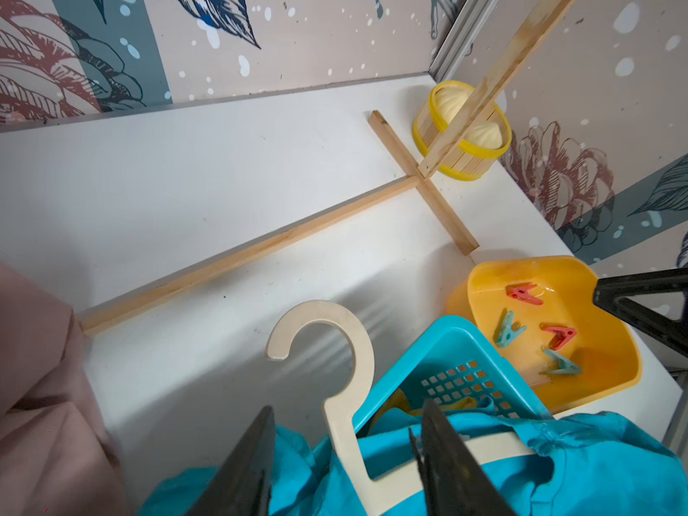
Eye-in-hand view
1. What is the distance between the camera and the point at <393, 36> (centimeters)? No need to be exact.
Around 56 cm.
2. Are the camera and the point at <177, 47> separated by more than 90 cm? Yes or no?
No.
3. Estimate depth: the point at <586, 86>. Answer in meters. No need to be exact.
Around 0.49 m.
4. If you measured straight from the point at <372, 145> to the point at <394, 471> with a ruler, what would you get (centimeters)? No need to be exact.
Around 43 cm.
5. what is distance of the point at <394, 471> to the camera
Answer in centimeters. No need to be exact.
Around 19 cm.
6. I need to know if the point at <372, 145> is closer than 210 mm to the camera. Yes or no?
No.
